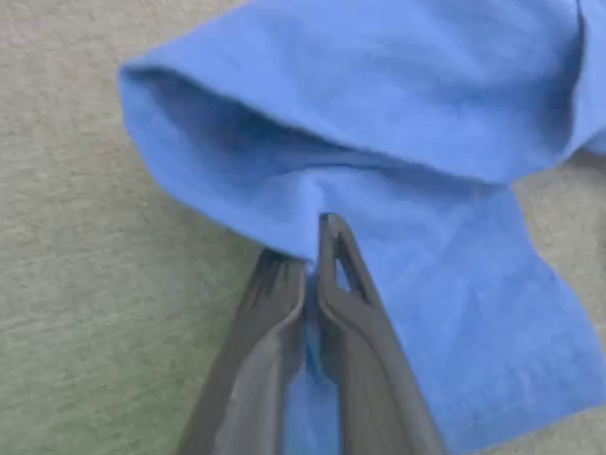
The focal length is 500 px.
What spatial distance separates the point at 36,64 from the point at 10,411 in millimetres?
90

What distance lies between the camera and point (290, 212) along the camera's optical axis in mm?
103

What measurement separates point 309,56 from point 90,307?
3.05 inches

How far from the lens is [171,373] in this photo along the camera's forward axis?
0.114 m

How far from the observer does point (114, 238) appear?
0.396 feet

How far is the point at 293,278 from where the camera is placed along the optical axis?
0.089 meters

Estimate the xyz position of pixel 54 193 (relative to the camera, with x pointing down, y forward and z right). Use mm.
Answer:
(-9, 121, -62)

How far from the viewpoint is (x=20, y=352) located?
10.8 centimetres

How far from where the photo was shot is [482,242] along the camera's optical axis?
13.6 centimetres

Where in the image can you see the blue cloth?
(416,104)

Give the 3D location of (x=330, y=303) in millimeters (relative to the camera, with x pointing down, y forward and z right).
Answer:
(12, 83, 4)

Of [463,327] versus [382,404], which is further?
[463,327]

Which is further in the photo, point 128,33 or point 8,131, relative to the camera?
point 128,33

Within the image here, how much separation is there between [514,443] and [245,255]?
0.282 feet

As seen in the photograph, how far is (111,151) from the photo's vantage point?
0.129 metres

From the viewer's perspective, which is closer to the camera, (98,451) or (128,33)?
(98,451)

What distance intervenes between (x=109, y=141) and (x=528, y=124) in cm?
11.2

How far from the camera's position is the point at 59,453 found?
104 millimetres
